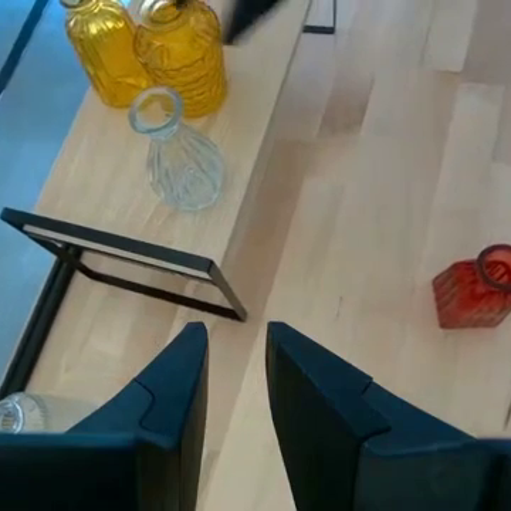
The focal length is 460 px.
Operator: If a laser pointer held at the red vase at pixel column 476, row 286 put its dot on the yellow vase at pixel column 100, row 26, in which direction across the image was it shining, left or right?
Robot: left
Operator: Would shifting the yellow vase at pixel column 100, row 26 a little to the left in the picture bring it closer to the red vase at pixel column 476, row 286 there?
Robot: no
